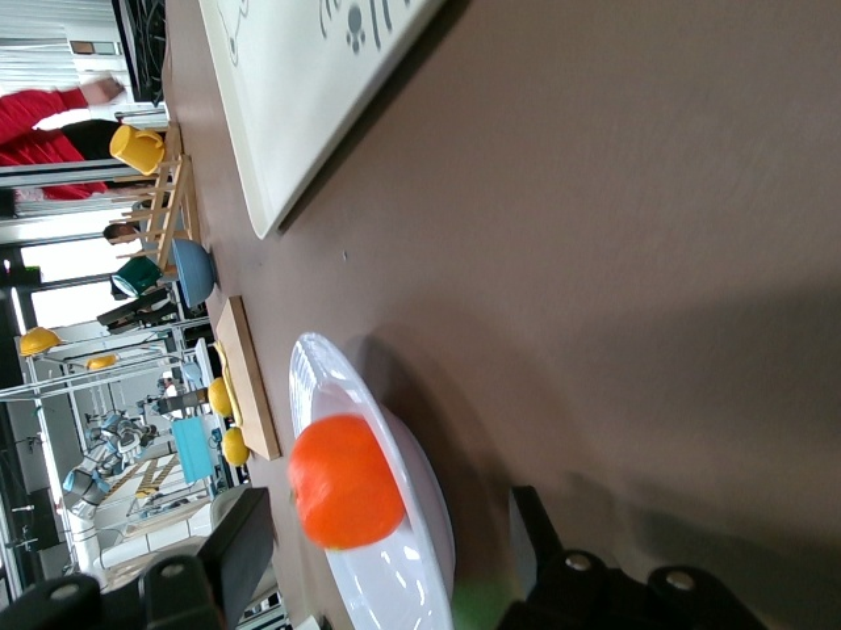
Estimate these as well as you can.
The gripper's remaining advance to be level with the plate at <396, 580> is 128 mm.
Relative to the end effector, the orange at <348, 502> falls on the left.
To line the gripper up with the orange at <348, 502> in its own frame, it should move 26 mm left and 44 mm down.
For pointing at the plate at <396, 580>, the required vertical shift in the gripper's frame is down.
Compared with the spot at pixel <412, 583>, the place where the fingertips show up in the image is higher.
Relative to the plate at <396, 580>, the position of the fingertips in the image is higher.
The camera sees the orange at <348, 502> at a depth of 257 mm.
